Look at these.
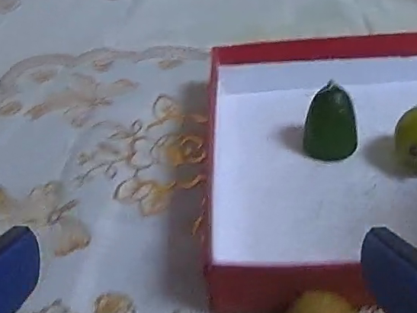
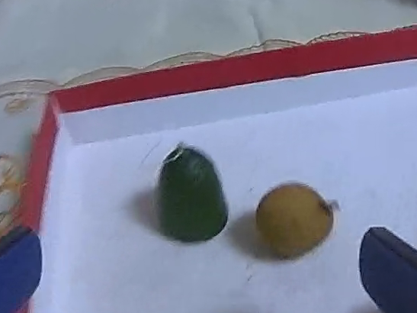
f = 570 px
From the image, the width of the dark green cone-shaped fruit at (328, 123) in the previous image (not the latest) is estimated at 0.03 metres.
